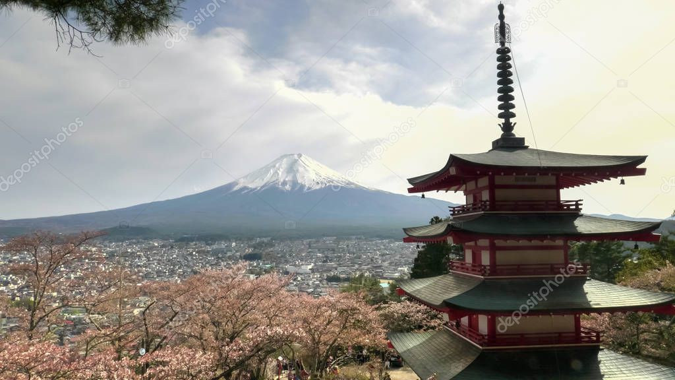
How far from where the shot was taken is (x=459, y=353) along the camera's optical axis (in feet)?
36.8

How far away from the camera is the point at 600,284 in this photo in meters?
11.3

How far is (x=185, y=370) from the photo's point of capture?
12062mm

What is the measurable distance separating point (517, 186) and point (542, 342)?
4.44 m

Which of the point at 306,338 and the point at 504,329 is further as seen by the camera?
the point at 306,338

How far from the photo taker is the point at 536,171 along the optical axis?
11.0 metres

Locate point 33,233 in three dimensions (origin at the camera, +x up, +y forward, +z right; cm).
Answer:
(-185, 1647, -1306)

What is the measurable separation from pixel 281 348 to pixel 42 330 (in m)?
11.5

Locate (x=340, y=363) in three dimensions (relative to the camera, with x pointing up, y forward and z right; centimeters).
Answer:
(-1155, 2552, 20)

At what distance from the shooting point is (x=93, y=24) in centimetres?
526

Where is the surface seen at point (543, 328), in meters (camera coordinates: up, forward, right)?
(-3.87, 10.77, 5.78)

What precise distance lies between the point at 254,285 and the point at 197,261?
63482 millimetres

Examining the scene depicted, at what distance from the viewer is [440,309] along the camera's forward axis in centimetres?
1089

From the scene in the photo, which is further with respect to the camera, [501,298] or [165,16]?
[501,298]

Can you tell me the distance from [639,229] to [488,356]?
5297 mm

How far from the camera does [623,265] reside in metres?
33.0

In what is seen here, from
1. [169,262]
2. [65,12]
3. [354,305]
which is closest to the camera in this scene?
[65,12]

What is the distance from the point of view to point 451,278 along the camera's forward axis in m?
13.1

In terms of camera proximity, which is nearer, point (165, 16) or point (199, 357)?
point (165, 16)

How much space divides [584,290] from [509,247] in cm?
221

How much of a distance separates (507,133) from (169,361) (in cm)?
1355

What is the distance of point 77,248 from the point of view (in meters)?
17.6

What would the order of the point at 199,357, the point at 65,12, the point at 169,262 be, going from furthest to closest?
the point at 169,262 > the point at 199,357 > the point at 65,12
